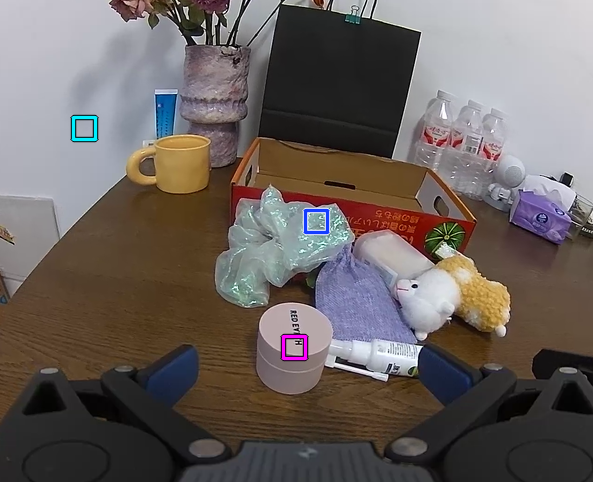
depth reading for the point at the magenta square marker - 232 mm
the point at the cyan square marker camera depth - 697 mm
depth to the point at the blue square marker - 310 mm
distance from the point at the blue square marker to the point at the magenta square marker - 121 mm
